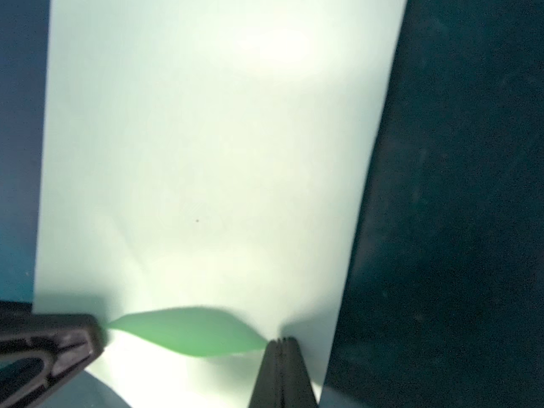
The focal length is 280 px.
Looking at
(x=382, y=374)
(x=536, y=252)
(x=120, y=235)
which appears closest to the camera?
(x=536, y=252)

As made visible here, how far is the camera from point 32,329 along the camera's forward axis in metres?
0.093

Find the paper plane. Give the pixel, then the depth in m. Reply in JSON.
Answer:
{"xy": [219, 135], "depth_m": 0.083}

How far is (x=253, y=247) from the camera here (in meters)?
0.090

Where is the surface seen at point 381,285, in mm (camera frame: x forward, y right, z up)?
(77, 30, -20)

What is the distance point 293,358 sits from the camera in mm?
82

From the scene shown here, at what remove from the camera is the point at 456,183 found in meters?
0.063

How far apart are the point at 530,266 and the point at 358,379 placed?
2.18 inches

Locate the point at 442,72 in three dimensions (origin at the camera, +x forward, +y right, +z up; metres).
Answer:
(0.058, 0.036, 0.026)

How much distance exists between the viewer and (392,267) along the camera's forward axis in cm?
7.4

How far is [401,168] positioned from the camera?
67 millimetres

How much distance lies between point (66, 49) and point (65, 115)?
2.2 cm

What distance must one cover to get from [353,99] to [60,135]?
0.112 metres

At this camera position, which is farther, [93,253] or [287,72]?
[93,253]

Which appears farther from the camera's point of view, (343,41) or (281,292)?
(281,292)

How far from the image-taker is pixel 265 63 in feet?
0.235

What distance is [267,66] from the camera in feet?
0.235

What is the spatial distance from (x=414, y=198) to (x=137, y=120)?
85 mm
